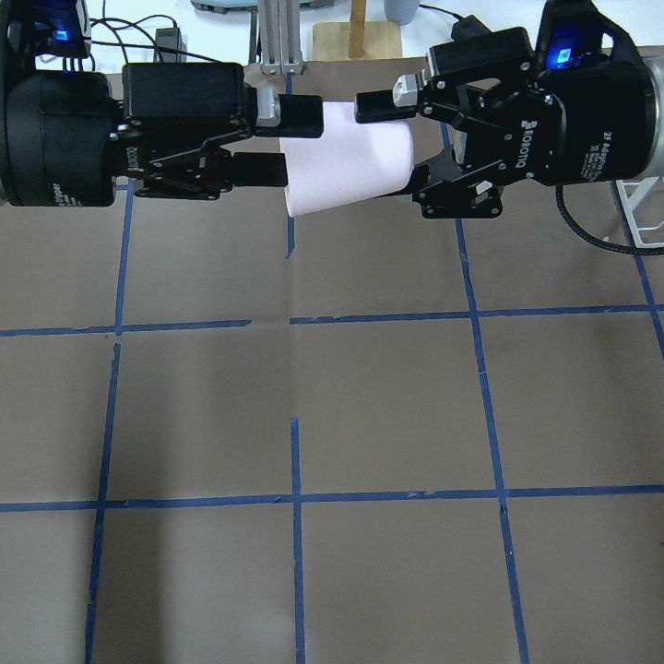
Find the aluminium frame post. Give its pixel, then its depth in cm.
(279, 20), 97.4 cm
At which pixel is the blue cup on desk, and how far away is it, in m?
(398, 12), 1.181 m
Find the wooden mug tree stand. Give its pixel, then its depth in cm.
(355, 38), 114.1 cm
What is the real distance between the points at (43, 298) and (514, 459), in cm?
67.2
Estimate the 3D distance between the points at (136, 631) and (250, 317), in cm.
41.4
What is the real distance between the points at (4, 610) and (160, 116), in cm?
66.4
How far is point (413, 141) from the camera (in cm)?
42.1
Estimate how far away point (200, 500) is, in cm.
79.3
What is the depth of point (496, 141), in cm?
41.2
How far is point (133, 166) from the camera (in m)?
0.39
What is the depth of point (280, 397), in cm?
84.1
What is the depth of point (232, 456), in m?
0.81
